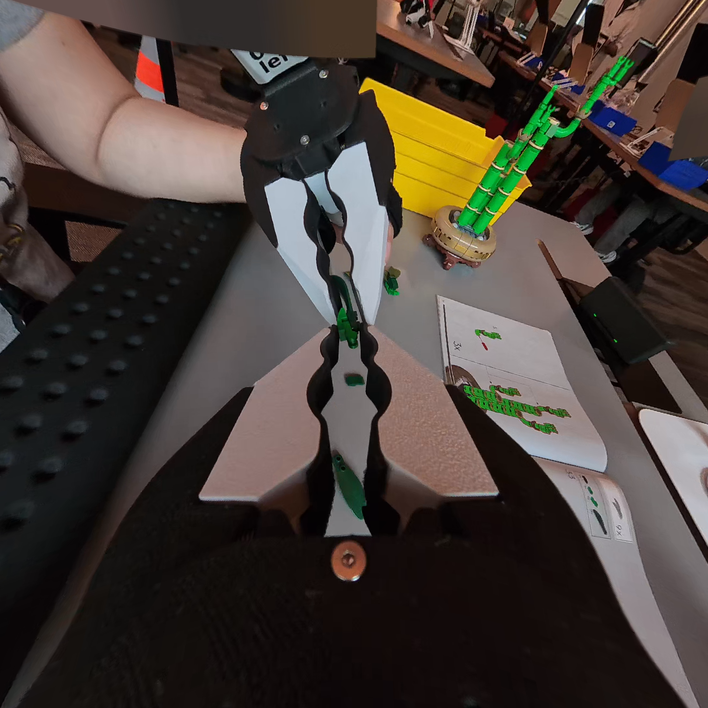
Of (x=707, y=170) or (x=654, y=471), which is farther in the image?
(x=707, y=170)

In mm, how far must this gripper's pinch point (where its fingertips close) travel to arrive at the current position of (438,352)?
206

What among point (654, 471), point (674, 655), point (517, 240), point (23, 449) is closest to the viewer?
point (23, 449)

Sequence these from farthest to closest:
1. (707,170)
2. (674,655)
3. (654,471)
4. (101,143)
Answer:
(707,170)
(654,471)
(101,143)
(674,655)

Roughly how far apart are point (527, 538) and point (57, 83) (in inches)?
17.00

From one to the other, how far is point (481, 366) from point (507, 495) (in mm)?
297

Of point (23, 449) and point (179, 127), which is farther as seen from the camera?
point (179, 127)

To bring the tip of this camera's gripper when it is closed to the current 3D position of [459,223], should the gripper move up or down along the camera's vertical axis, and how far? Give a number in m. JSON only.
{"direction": "up", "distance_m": 0.168}

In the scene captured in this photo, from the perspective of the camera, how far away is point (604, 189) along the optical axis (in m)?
2.21

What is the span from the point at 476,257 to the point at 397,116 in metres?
0.36

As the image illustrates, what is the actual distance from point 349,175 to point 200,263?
0.18m

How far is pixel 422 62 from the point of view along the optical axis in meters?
1.28

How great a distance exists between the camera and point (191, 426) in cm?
21.3

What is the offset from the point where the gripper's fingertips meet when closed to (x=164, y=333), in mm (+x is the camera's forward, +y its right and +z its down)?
(71, -141, -2)

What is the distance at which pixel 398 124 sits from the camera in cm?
57.0

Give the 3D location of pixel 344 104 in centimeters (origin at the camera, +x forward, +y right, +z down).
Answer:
(16.7, -0.5, -14.1)

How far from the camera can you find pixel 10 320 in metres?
0.23

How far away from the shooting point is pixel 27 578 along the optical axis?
13.5 centimetres

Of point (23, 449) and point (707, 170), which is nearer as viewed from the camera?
point (23, 449)

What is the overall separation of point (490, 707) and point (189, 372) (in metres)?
0.25

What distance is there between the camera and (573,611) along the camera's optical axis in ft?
0.15

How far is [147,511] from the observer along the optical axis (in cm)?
6.1

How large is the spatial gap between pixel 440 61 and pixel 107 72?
1.50 m

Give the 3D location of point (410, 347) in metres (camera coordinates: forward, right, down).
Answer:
(0.326, 0.063, -0.007)

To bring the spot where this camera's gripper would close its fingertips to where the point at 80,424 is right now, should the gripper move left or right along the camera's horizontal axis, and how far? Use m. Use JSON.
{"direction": "left", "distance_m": 0.158}

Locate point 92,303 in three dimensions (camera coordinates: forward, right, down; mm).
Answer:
(220, -194, -37)

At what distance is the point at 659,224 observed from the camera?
1.90m
